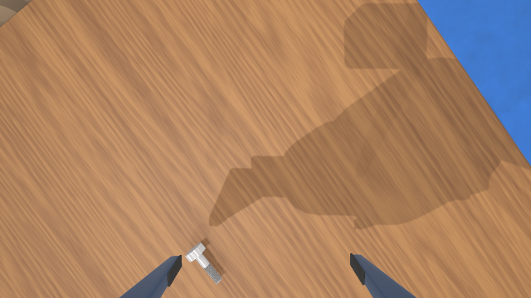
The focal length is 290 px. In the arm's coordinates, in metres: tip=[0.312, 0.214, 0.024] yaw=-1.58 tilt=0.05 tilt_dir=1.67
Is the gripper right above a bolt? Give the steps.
Bolt: pixel (202, 261)
Going straight down, the gripper lands at: (268, 234)
Offset right in the image ≈ -0.040 m
Offset up in the image ≈ -0.014 m
Image right, in the arm's axes = (cos(yaw), sin(yaw)) = (cos(-1.58), sin(-1.58)) = (-0.009, -1.000)
Image up, in the arm's axes = (-sin(yaw), cos(yaw)) = (1.000, -0.009)
Move = offset right × image right + offset up × image up = -0.040 × (-0.009, -1.000) + (-0.014) × (1.000, -0.009) = (-0.014, 0.040) m
New position = tip + move = (0.312, 0.214) + (-0.014, 0.040) = (0.298, 0.254) m
Distance to move = √((-0.014)² + 0.040²) = 0.042 m
Lined up (within 0.02 m)? 0.042 ≥ 0.02, so no
